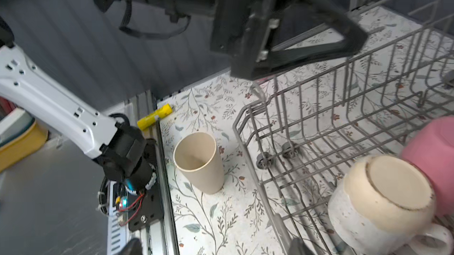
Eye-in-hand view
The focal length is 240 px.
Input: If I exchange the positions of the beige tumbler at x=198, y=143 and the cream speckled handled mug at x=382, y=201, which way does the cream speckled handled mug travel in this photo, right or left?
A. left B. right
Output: A.
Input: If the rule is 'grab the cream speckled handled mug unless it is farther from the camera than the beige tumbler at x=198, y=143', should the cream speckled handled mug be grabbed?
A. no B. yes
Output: B.
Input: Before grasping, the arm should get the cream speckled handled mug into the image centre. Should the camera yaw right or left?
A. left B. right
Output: B.
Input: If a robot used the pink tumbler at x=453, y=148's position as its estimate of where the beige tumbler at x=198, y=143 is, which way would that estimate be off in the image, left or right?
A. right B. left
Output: A.
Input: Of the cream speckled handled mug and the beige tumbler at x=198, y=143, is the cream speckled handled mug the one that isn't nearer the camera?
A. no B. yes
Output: A.
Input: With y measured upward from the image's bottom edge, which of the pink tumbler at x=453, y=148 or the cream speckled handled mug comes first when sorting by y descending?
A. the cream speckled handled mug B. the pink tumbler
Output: B.
